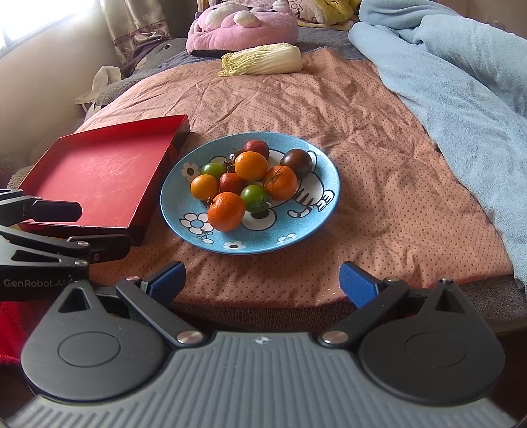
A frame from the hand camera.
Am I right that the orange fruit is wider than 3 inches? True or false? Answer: False
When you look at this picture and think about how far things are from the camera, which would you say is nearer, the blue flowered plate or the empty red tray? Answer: blue flowered plate
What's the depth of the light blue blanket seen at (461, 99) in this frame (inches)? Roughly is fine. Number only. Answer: 11
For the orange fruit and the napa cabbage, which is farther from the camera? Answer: napa cabbage
